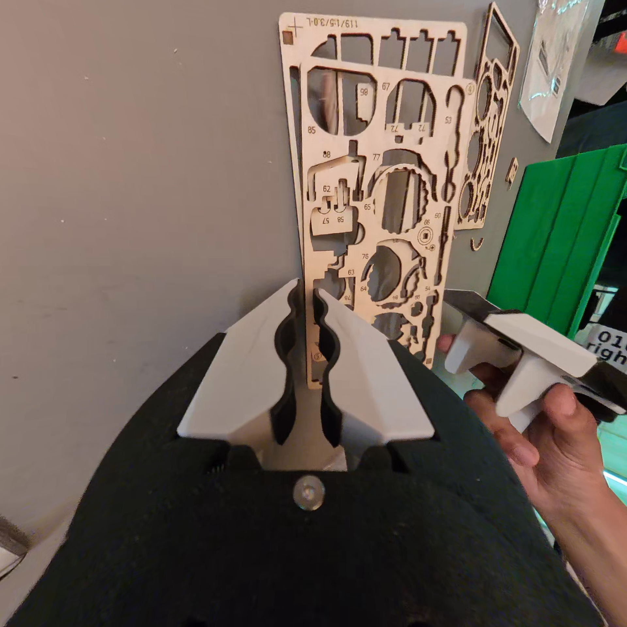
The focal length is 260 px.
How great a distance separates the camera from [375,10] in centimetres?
13.9

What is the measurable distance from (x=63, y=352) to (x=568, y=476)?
31.1 centimetres

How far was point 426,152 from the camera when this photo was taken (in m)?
0.137

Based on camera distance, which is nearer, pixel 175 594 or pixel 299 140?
pixel 175 594

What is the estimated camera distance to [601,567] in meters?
0.197

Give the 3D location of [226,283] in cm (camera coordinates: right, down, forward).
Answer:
(-4.1, -1.4, 12.4)

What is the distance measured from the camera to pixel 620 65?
1883 mm

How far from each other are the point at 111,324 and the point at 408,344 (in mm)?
162

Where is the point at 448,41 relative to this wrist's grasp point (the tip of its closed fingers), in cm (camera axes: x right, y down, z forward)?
(9.5, -17.6, 3.2)

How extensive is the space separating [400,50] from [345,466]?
0.309 meters

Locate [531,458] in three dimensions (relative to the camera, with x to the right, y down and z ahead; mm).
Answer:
(152, 101, 183)

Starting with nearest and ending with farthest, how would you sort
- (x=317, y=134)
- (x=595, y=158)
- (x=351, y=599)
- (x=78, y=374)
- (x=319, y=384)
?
(x=351, y=599)
(x=78, y=374)
(x=317, y=134)
(x=319, y=384)
(x=595, y=158)

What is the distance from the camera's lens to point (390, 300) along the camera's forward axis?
0.536ft

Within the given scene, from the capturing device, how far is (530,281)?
36.1cm

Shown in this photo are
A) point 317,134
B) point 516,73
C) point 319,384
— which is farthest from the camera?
point 516,73

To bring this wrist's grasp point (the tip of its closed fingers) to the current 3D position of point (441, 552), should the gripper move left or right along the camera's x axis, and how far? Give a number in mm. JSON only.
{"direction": "right", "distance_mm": 21}

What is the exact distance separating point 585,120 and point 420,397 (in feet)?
1.866

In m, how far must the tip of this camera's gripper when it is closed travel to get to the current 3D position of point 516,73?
0.333

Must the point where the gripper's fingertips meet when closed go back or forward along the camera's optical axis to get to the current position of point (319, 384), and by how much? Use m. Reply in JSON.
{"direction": "forward", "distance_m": 0.024}

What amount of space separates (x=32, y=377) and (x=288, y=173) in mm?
129

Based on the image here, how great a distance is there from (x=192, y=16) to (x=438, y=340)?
232 millimetres

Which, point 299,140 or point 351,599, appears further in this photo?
point 299,140

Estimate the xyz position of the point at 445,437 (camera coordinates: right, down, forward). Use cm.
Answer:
(3.2, 3.0, 6.4)

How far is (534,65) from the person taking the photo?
11.65 inches

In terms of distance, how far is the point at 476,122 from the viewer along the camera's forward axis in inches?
9.37

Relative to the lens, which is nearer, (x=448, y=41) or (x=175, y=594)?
(x=175, y=594)

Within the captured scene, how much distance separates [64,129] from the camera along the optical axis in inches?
3.08
